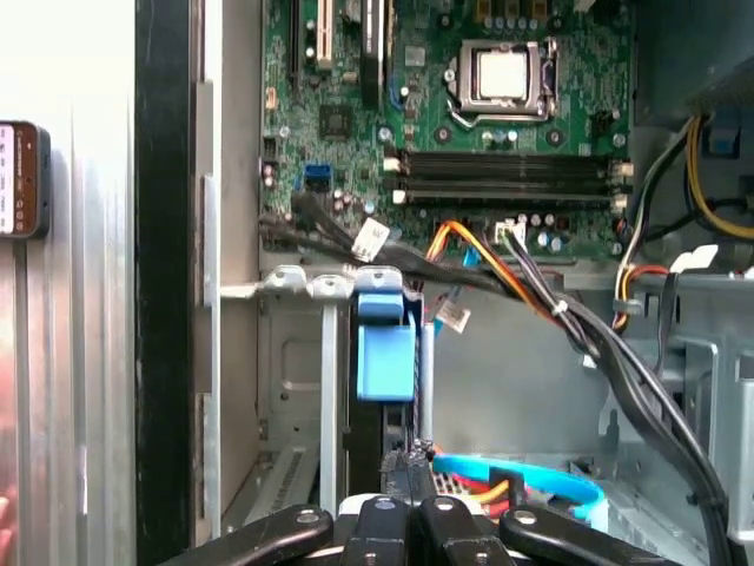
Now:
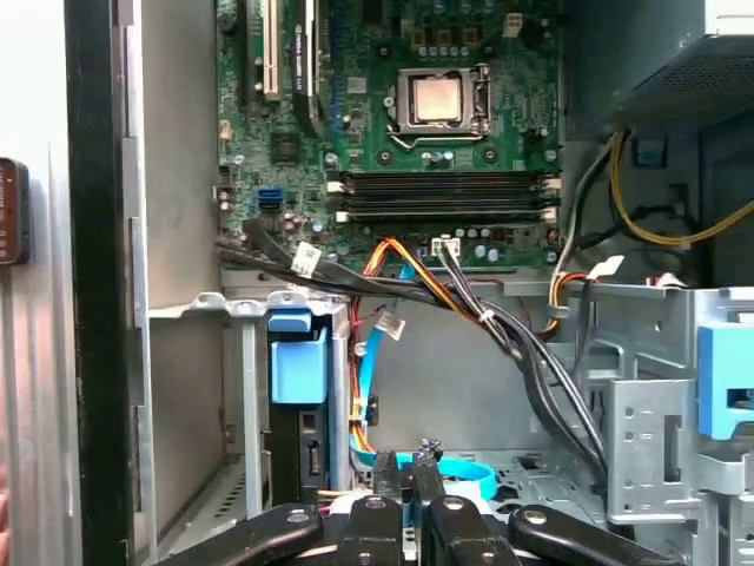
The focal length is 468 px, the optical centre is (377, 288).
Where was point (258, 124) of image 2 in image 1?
[306, 94]
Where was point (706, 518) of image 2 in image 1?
out of view
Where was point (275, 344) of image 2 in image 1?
[361, 330]
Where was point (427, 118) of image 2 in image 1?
[490, 95]
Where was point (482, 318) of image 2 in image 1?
[556, 311]
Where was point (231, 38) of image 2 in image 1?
[279, 0]
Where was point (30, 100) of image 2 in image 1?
[53, 59]
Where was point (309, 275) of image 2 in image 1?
[371, 257]
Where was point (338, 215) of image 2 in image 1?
[395, 195]
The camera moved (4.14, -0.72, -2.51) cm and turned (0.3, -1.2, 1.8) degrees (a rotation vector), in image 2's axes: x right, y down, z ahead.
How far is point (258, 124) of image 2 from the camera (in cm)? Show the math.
Same point in image 1: (306, 94)
Lens distortion: small
Corrected for the turn = (306, 94) rotated by (-0.3, 1.2, -1.8) degrees = (310, 100)
Parallax in x = 310 - 258 = 52 px
Pixels from centre = 310 - 377 = -67 px
Depth = (focal length · move right - pixels from centre · move ahead) / parallax = (468 · 4.14 - (-67) · (-2.51)) / 52 = (1937.52 - 168.17) / 52 = 1769.35 / 52 = 34.0 cm
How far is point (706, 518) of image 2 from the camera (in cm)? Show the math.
Same point in image 1: out of view, so can't triangulate
Estimated depth ≈ 19.4 cm
